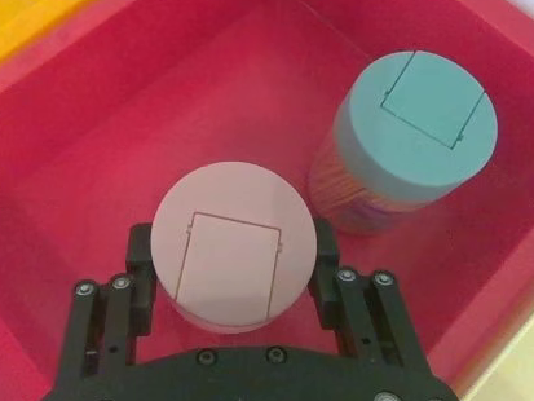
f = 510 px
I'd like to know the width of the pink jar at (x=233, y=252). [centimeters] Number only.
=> 4.9
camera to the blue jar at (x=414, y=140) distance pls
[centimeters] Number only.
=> 16.2
